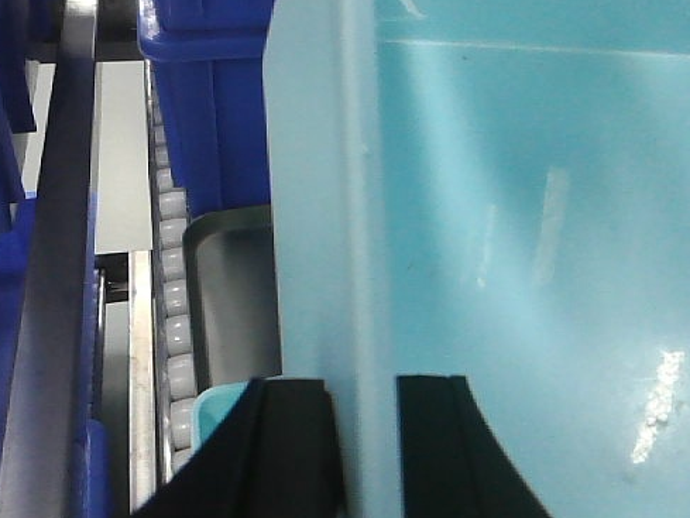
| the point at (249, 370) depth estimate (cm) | 49.6 |
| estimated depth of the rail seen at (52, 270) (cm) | 50.7 |
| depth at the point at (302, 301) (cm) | 17.3 |
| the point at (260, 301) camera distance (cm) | 53.4 |
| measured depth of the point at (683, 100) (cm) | 22.6 |
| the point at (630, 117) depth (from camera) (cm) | 22.3 |
